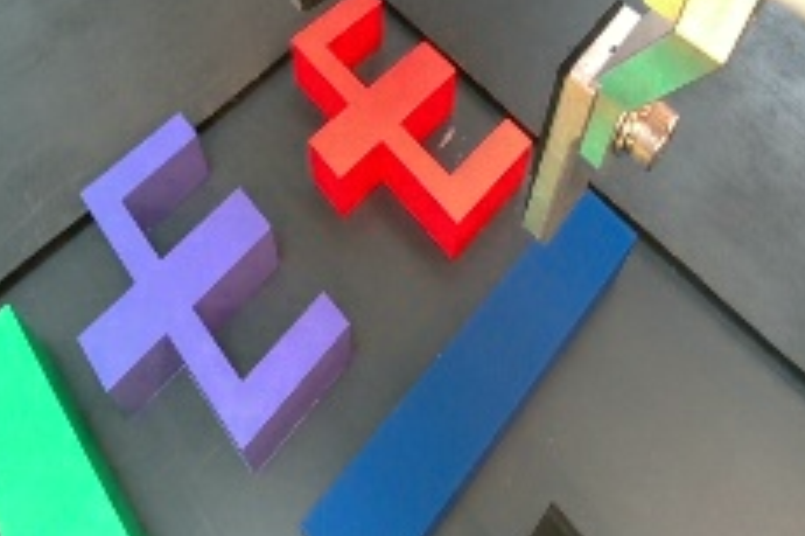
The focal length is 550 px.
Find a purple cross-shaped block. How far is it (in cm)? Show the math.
Pixel: (162, 327)
Edge pixels: (91, 188), (289, 433)
Size in the image = √((289 - 91)² + (433 - 188)²) = 315 px
Actual size ≈ 15.7 cm
Distance from the camera = focal length × actual size / size in the image = 550 × 15.7 / 315 = 27.4 cm
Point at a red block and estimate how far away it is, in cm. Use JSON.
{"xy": [372, 138], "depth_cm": 33.2}
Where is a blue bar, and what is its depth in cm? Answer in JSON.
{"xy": [386, 506], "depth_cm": 23.0}
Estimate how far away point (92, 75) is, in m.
0.331
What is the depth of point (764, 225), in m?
0.295
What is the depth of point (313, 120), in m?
0.379
